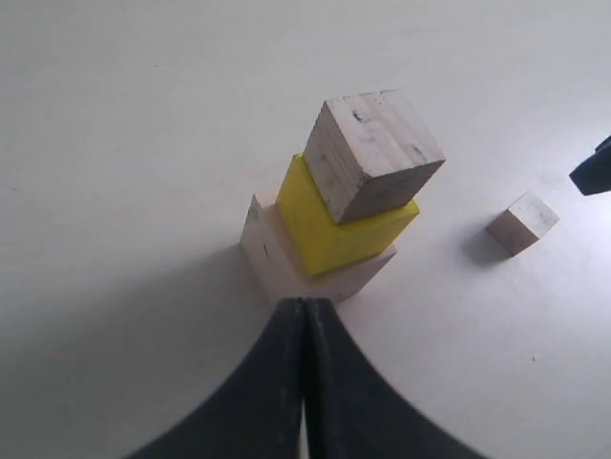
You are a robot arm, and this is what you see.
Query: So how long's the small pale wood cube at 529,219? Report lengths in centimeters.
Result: 5.5 cm
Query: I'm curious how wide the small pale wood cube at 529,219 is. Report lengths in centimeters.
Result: 3.7 cm
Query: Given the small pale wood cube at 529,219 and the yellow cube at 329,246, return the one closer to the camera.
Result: the yellow cube
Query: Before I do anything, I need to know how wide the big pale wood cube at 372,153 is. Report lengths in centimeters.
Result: 6.6 cm
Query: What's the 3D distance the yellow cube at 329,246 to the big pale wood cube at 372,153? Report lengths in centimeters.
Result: 6.5 cm
